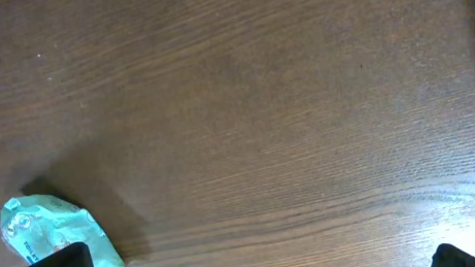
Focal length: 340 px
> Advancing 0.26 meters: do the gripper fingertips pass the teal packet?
Yes.
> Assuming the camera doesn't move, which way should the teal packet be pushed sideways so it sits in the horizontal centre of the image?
Right.
